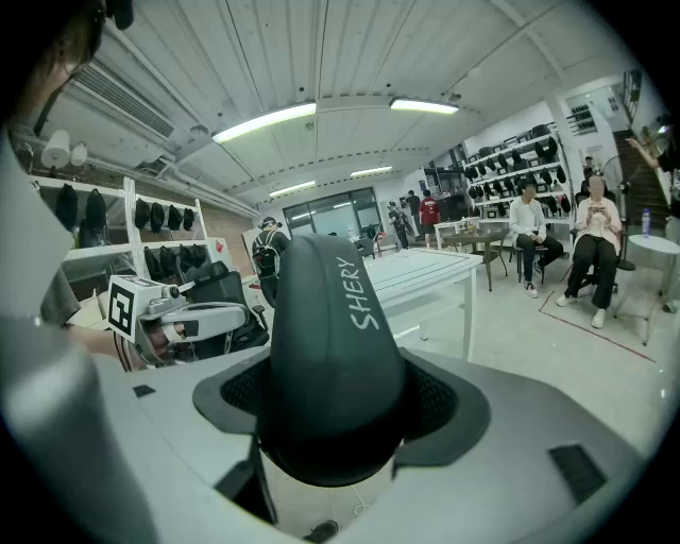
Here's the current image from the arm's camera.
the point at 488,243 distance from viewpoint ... 55.8 in
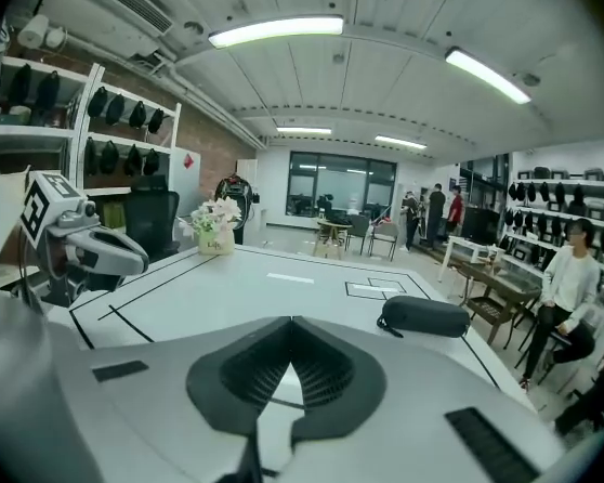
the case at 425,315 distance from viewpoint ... 8.5 in
